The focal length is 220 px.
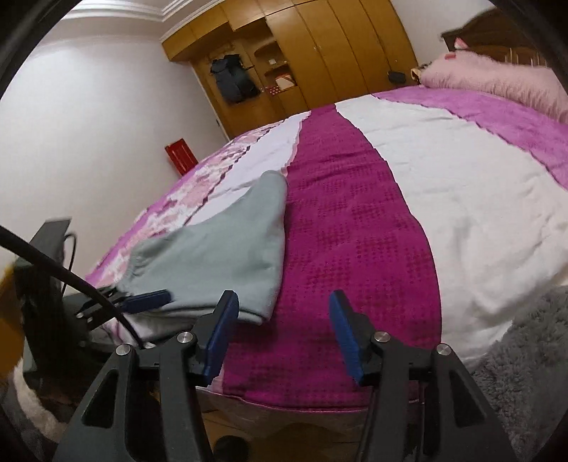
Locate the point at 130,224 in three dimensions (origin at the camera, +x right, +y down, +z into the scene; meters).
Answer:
(-1.300, -0.125, 1.519)

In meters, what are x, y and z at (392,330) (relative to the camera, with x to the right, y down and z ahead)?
(0.070, 0.059, 0.120)

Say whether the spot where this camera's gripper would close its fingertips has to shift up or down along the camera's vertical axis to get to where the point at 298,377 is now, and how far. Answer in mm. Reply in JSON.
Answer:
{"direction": "down", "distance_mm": 64}

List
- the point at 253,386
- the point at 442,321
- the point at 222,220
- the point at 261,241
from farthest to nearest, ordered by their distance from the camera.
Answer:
1. the point at 222,220
2. the point at 261,241
3. the point at 253,386
4. the point at 442,321

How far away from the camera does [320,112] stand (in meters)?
1.087

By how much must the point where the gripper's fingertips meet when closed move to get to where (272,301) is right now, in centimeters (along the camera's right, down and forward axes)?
(-1.0, 1.3, 3.6)

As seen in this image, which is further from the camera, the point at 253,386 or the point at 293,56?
the point at 293,56

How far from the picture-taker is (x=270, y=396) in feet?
0.455

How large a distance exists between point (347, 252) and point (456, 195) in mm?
147

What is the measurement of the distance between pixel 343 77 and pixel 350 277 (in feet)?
9.359

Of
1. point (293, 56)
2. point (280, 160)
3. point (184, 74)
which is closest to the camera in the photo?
point (280, 160)

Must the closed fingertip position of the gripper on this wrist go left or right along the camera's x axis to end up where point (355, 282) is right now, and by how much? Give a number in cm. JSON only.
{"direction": "right", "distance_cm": 5.2}

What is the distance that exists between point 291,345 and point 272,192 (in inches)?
7.13

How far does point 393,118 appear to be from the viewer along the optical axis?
1.599ft

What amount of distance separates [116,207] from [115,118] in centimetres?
91.8

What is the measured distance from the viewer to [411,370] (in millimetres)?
61

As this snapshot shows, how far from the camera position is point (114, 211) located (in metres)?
1.385

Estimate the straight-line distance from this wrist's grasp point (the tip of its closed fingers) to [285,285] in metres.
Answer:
0.052

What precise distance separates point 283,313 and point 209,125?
11.307 feet

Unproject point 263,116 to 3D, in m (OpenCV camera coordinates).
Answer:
(-0.307, -1.901, 3.016)

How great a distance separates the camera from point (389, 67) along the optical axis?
1847mm

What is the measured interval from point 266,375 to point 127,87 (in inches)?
108.62

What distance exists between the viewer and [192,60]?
2.479 meters

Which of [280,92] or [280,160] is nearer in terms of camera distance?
[280,160]

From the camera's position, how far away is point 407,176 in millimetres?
247

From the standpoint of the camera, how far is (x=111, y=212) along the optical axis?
136.0 cm
